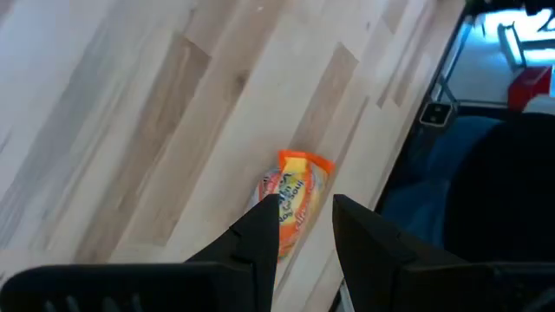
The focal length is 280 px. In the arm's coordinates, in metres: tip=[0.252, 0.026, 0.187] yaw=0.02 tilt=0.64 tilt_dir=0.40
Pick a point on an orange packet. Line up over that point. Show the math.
Orange packet: at (290, 199)
Going straight down, the gripper lands at: (176, 158)
Gap right in the image ≈ 0.117 m
Gap up in the image ≈ -0.052 m
Image right, in the arm's axes = (cos(yaw), sin(yaw)) = (cos(0.02), sin(0.02)) = (1.000, 0.020)
Image up, in the arm's axes = (-sin(yaw), cos(yaw)) = (-0.020, 1.000)
Move = gap right · image right + gap up · image up = 0.117 · (1.000, 0.020) + (-0.052) · (-0.020, 1.000) = (0.118, -0.050) m
Goal = tip + move = (0.252, 0.026) + (0.118, -0.050) = (0.370, -0.024) m
Distance to move = √(0.118² + (-0.050)²) = 0.128 m
Lined up already (within 0.02 m)? 0.128 ≥ 0.02, so no
